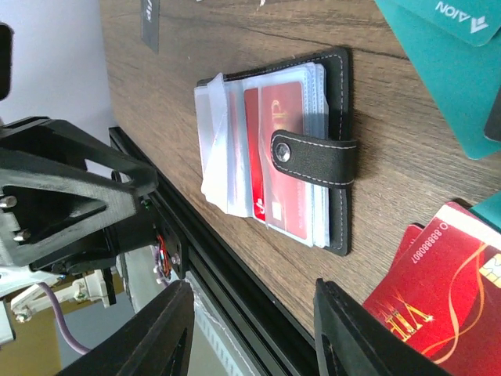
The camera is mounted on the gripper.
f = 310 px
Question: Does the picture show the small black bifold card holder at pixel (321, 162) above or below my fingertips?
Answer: Above.

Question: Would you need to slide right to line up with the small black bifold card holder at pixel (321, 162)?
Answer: Yes.

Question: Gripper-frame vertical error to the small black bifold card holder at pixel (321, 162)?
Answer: Up by 2.3 cm.

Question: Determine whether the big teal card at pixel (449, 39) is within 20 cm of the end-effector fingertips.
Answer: Yes.

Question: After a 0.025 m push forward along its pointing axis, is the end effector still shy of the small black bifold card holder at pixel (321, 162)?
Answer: Yes.

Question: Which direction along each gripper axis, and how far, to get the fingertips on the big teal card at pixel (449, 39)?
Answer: Right by 6.7 cm, up by 7.4 cm, forward by 4.5 cm.

